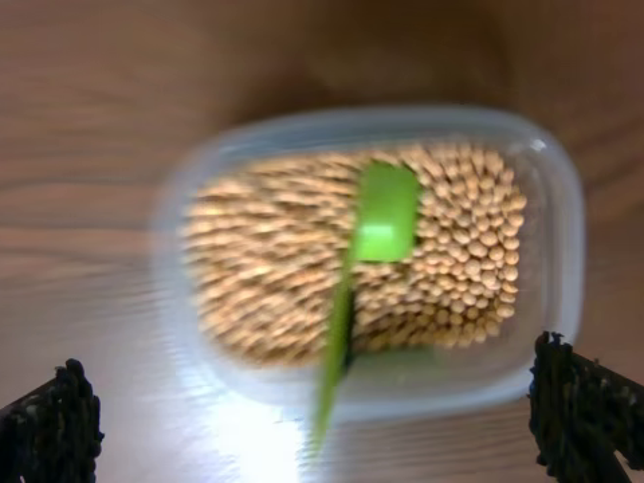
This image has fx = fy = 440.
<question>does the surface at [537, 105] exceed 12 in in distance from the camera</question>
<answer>no</answer>
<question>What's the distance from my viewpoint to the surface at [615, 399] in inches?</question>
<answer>2.9 in</answer>
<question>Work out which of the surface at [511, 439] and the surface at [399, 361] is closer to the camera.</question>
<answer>the surface at [399, 361]</answer>
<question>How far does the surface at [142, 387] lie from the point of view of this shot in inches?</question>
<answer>9.9 in</answer>
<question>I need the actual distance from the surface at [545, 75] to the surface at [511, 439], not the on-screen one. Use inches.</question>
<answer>8.2 in</answer>
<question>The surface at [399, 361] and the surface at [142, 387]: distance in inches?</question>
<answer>6.0 in</answer>
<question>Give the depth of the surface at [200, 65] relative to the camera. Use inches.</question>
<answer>8.6 in</answer>
